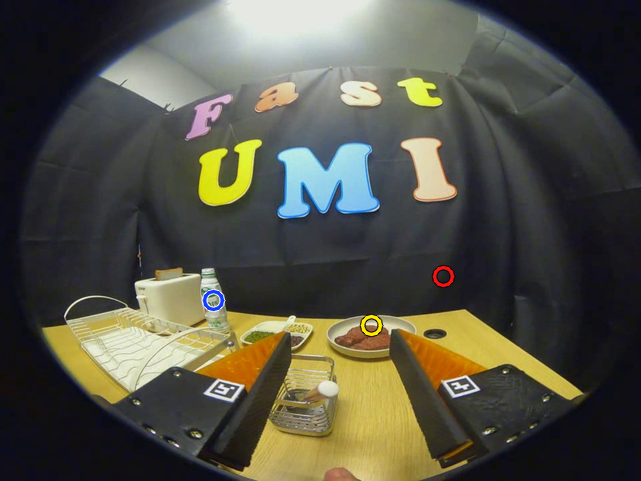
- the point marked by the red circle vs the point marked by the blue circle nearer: The point marked by the blue circle
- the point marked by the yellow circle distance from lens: 46.6cm
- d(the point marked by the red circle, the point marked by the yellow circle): 34.9cm
